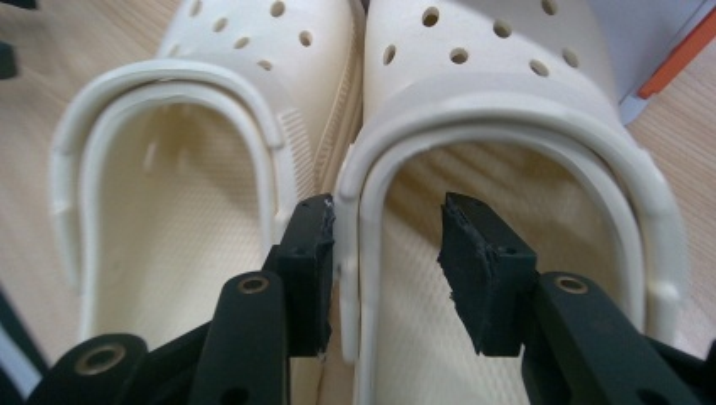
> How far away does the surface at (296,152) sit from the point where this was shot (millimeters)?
109mm.
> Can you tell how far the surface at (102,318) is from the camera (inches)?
5.3in.
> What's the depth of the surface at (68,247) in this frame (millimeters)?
130mm.
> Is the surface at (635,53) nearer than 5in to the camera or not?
No.
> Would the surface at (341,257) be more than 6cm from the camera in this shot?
Yes.
